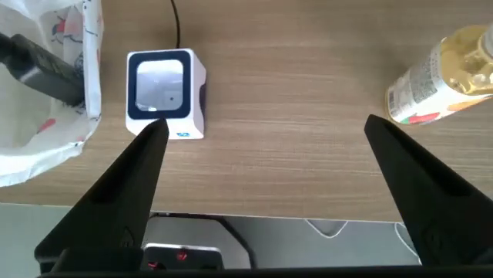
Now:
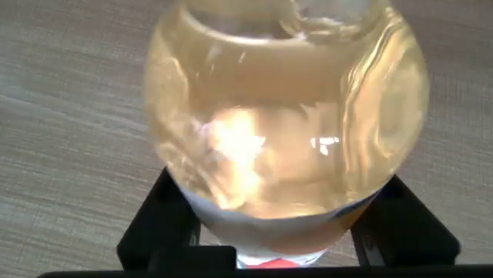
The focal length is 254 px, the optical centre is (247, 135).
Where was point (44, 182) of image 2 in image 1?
[272, 118]
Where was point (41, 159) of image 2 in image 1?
[266, 108]
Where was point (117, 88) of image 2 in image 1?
[288, 67]
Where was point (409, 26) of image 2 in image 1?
out of view
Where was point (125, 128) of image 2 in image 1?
[299, 85]
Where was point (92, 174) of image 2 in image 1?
[292, 109]
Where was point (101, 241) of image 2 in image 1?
[308, 137]
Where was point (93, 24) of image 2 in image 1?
[263, 39]
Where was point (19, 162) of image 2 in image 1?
[257, 111]
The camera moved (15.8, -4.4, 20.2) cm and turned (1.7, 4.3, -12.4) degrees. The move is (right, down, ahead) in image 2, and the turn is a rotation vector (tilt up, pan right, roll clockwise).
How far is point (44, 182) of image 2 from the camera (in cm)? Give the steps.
In image 1: (272, 118)
Lens distortion: small
Without the rotation = (272, 118) rotated by (-1.7, -4.3, 12.4) degrees = (255, 129)
Parallax in x = 255 - 44 = 211 px
Pixels from centre = 255 - 247 = 8 px
Depth = (focal length · move right - pixels from centre · move ahead) / parallax = (254 · 15.8 - 8 · 20.2) / 211 = (4013.2 - 161.6) / 211 = 3851.6 / 211 = 18.3 cm
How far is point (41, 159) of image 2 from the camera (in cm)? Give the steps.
In image 1: (266, 108)
Lens distortion: small
Without the rotation = (266, 108) rotated by (-1.7, -4.3, 12.4) degrees = (252, 118)
Parallax in x = 252 - 41 = 211 px
Pixels from centre = 252 - 247 = 5 px
Depth = (focal length · move right - pixels from centre · move ahead) / parallax = (254 · 15.8 - 5 · 20.2) / 211 = (4013.2 - 101) / 211 = 3912.2 / 211 = 18.5 cm
